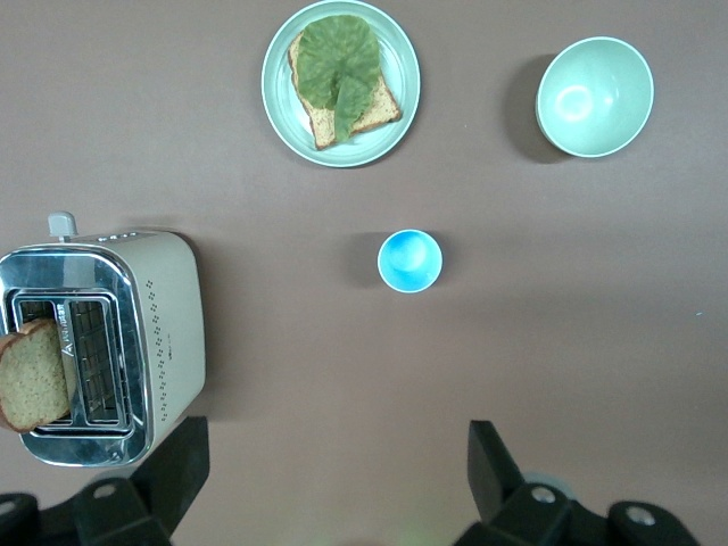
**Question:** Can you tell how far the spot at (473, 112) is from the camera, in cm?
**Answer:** 57.3

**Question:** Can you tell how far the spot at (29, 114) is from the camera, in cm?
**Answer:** 58.7

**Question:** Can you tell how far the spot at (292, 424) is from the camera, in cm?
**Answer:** 66.7

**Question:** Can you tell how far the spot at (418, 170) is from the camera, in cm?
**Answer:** 59.0

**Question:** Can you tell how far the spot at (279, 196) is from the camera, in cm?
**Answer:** 60.1

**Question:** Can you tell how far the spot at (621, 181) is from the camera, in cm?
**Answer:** 58.5

